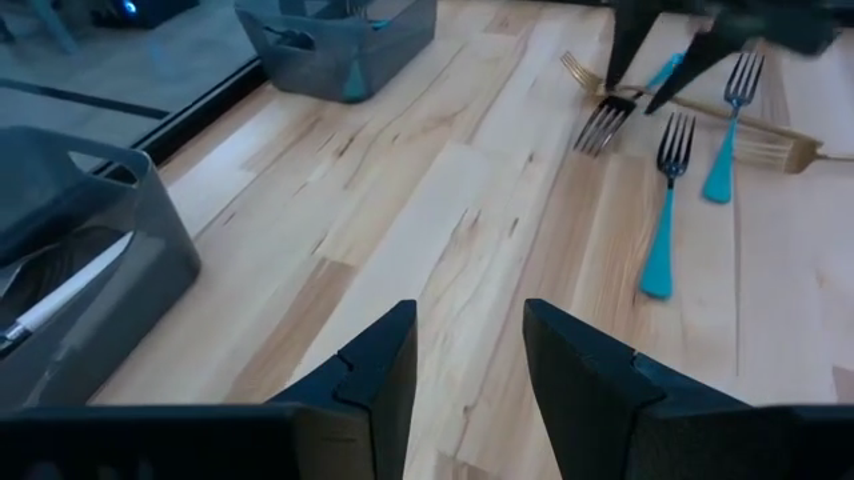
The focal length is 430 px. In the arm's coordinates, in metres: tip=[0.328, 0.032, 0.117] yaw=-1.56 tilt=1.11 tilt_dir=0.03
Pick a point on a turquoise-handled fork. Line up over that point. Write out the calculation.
Turquoise-handled fork: pixel (742, 82)
Where the gripper would land: (464, 469)
Error right in the picture ≈ 0.275 m
Error up in the picture ≈ 0.321 m
Picture right, in the arm's axes = (cos(yaw), sin(yaw)) = (cos(-1.56), sin(-1.56)) = (0.011, -1.000)
Picture up, in the arm's axes = (-sin(yaw), cos(yaw)) = (1.000, 0.011)
Move = error right * picture right + error up * picture up = 0.275 * (0.011, -1.000) + 0.321 * (1.000, 0.011) = (0.324, -0.271) m
Target = tip + move = (0.328, 0.032) + (0.324, -0.271) = (0.652, -0.239) m
Length of the move = sqrt(0.324^2 + (-0.271)^2) = 0.422 m
Lined up already (within 0.02 m)? 0.422 >= 0.02, so no
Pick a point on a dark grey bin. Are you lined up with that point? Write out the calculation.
Dark grey bin: pixel (336, 46)
Where the gripper would land: (464, 469)
Error right in the picture ≈ -0.095 m
Error up in the picture ≈ 0.323 m
Picture right, in the arm's axes = (cos(yaw), sin(yaw)) = (cos(-1.56), sin(-1.56)) = (0.011, -1.000)
Picture up, in the arm's axes = (-sin(yaw), cos(yaw)) = (1.000, 0.011)
Move = error right * picture right + error up * picture up = -0.095 * (0.011, -1.000) + 0.323 * (1.000, 0.011) = (0.322, 0.099) m
Target = tip + move = (0.328, 0.032) + (0.322, 0.099) = (0.650, 0.131) m
Length of the move = sqrt(0.322^2 + 0.099^2) = 0.337 m
Lined up (within 0.02 m)? 0.337 >= 0.02, so no
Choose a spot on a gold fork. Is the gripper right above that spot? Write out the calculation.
Gold fork: pixel (790, 154)
Where the gripper would land: (464, 469)
Error right in the picture ≈ 0.260 m
Error up in the picture ≈ 0.213 m
Picture right, in the arm's axes = (cos(yaw), sin(yaw)) = (cos(-1.56), sin(-1.56)) = (0.011, -1.000)
Picture up, in the arm's axes = (-sin(yaw), cos(yaw)) = (1.000, 0.011)
Move = error right * picture right + error up * picture up = 0.260 * (0.011, -1.000) + 0.213 * (1.000, 0.011) = (0.216, -0.258) m
Target = tip + move = (0.328, 0.032) + (0.216, -0.258) = (0.544, -0.226) m
Length of the move = sqrt(0.216^2 + (-0.258)^2) = 0.336 m
Lined up (within 0.02 m)? 0.336 >= 0.02, so no
